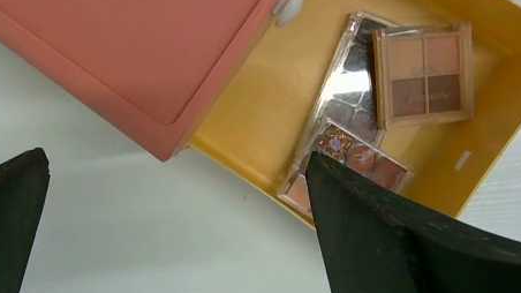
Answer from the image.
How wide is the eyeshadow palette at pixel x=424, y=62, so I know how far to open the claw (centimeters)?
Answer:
6.9 cm
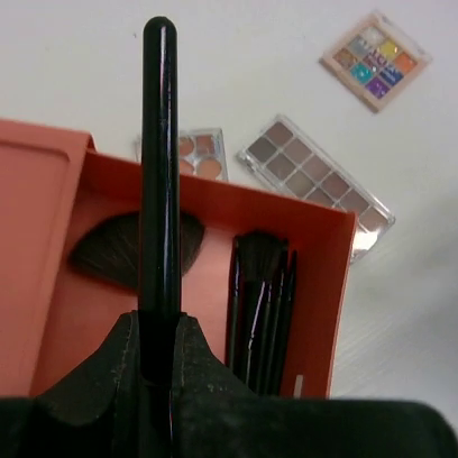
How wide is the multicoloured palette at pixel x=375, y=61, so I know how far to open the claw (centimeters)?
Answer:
7.1 cm
